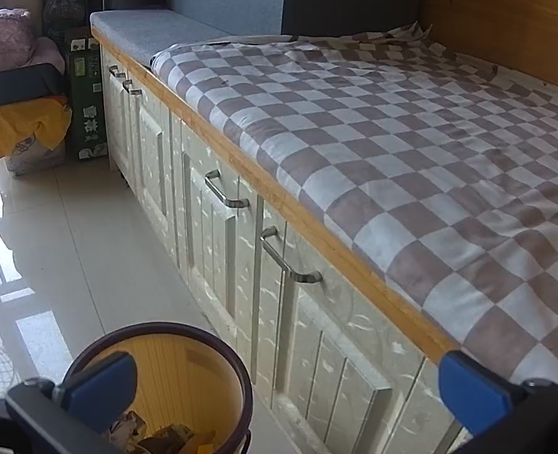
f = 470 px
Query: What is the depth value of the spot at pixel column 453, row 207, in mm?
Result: around 380 millimeters
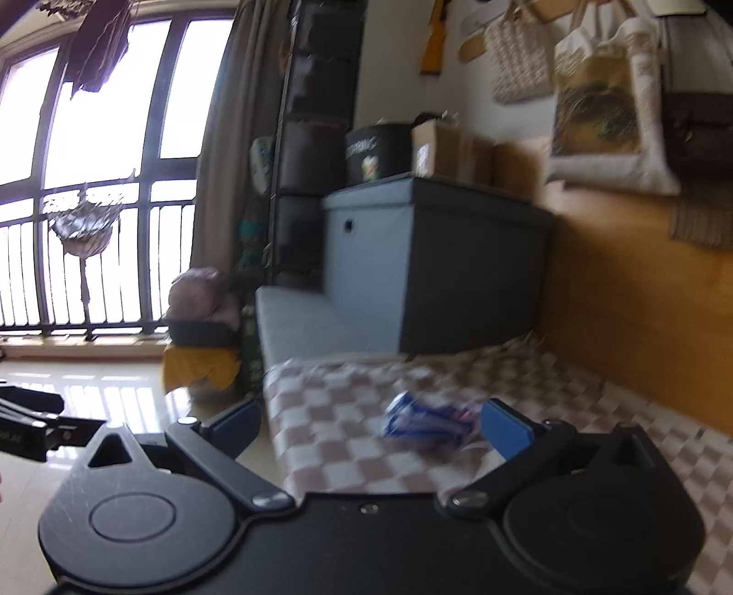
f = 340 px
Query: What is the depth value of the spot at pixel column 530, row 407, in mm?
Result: around 516 millimeters
